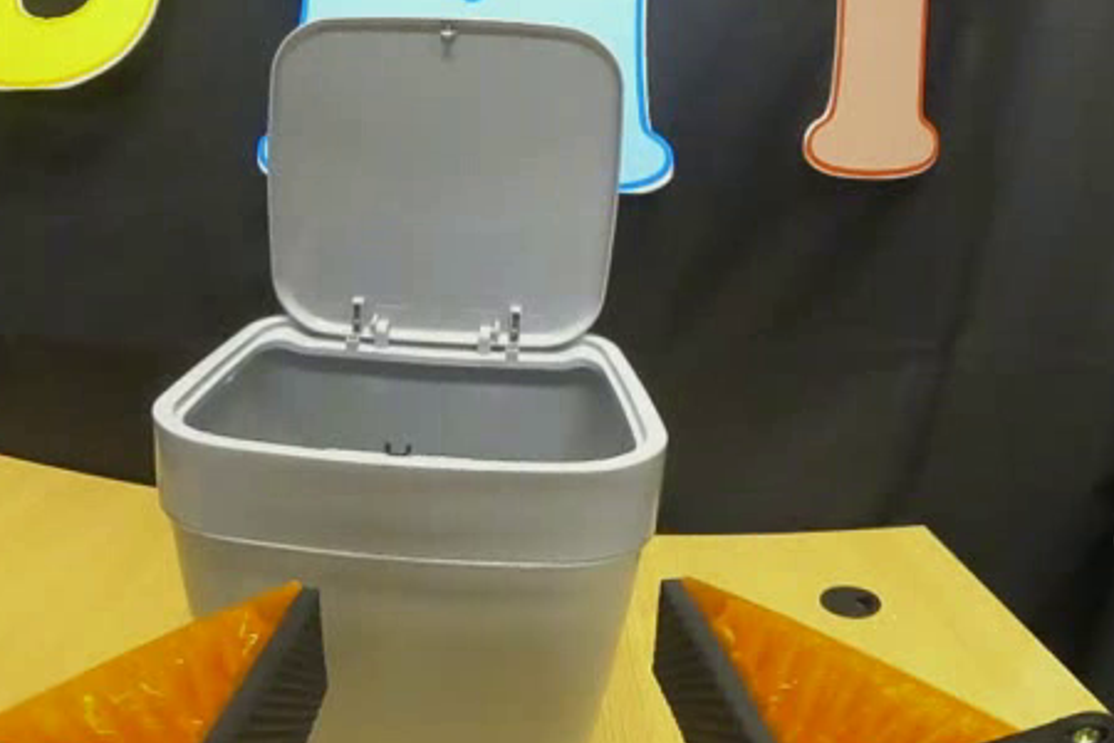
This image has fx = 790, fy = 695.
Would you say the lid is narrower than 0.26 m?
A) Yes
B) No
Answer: A)
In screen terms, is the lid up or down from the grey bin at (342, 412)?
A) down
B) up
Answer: B)
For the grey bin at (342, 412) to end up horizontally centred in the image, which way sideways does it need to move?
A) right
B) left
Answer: A)
